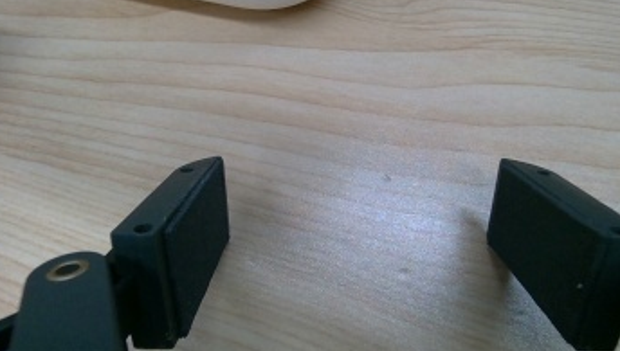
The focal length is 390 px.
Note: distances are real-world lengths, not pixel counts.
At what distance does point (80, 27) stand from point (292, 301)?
0.124 m

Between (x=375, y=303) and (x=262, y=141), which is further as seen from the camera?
(x=262, y=141)

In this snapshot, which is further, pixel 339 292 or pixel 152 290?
pixel 339 292

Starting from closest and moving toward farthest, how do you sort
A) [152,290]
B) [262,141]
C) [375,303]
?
[152,290], [375,303], [262,141]

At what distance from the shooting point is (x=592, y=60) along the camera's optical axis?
0.128 meters

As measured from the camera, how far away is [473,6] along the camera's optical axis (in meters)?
0.142

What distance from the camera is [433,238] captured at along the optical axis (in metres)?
0.101

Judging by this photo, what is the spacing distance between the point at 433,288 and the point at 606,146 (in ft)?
0.232

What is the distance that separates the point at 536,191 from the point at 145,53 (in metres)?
0.126

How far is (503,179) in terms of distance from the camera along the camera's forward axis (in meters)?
0.082

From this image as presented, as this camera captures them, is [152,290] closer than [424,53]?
Yes

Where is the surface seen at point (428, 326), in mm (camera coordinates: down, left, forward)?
(36, -28, 91)

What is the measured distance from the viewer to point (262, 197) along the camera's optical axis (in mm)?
109

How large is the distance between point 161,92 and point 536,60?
12.5 centimetres

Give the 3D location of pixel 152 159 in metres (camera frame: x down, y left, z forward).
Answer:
(-0.005, 0.046, 0.116)

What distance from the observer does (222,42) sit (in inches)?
5.39

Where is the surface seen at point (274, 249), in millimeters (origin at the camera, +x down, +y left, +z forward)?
(19, 9, 102)

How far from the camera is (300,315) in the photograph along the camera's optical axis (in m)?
0.094

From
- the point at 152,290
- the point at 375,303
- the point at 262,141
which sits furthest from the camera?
the point at 262,141

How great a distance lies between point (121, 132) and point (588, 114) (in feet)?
0.474

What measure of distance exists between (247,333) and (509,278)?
6.5 centimetres

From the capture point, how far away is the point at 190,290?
0.236 feet

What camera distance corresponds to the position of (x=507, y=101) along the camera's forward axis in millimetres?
121
